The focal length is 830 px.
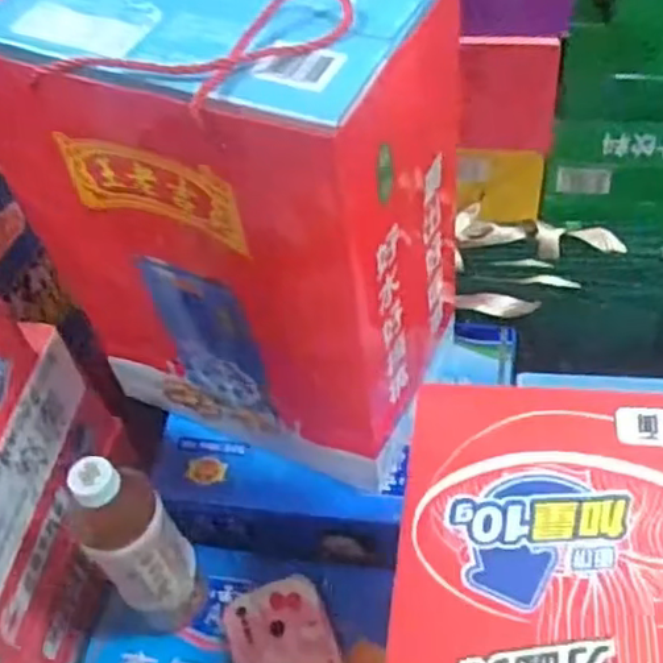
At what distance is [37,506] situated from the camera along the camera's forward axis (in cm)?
65.0

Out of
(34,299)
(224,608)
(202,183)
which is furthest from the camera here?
(34,299)

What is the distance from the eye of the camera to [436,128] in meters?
0.537

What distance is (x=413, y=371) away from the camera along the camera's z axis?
2.138 feet

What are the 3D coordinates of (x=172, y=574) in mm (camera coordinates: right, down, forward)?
(-122, 186, 636)

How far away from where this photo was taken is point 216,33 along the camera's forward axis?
473mm

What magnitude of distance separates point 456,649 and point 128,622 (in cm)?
35.8

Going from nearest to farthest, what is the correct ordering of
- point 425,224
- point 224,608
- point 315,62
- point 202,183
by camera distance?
point 315,62 → point 202,183 → point 425,224 → point 224,608

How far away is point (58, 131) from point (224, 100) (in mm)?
138

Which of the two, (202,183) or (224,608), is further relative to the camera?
(224,608)

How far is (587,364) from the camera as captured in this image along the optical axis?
0.839 meters

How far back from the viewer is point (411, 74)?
18.85 inches

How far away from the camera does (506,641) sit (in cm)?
44.2

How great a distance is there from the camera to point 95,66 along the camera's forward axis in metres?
0.461

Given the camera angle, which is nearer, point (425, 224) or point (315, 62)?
point (315, 62)

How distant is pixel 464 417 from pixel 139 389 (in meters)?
0.345

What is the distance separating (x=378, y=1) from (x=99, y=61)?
15.7 cm

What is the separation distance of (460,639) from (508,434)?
0.133 m

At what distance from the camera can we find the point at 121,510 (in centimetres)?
58.4

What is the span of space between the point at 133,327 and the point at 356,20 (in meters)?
0.335

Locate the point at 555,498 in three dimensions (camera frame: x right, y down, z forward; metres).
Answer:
(0.134, 0.100, 0.485)

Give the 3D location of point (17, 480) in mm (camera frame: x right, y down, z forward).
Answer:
(-233, 111, 624)

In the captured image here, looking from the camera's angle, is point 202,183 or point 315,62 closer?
point 315,62
